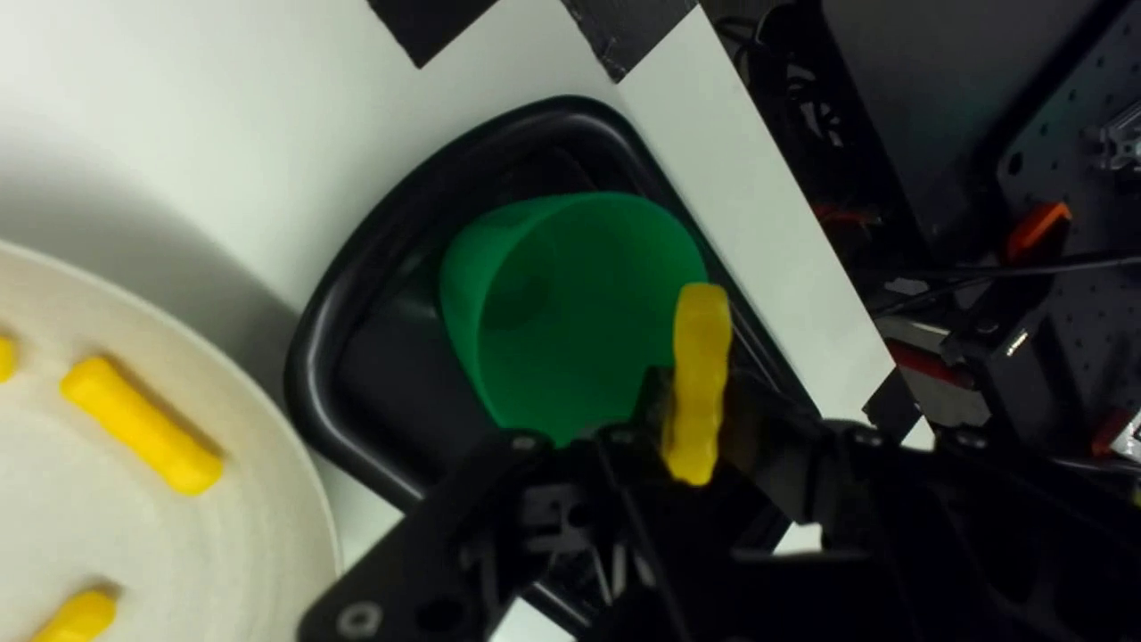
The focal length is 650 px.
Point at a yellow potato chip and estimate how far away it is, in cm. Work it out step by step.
Position in the image: (701, 343)
Edges: (673, 382), (726, 387)
Span in pixels = sqrt((726 - 673)^2 + (387 - 382)^2) = 53 px
Real span ≈ 1.2 cm
Distance = focal length * real span / span in pixels = 650 * 1.2 / 53 = 14.7 cm
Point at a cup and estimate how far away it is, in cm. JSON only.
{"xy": [580, 313], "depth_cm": 25.3}
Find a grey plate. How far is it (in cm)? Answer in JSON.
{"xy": [205, 556], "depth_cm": 22.2}
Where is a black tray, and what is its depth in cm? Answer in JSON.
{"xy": [378, 366], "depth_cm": 24.1}
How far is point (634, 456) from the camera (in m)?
0.120
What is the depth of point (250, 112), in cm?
20.5
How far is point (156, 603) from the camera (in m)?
0.219
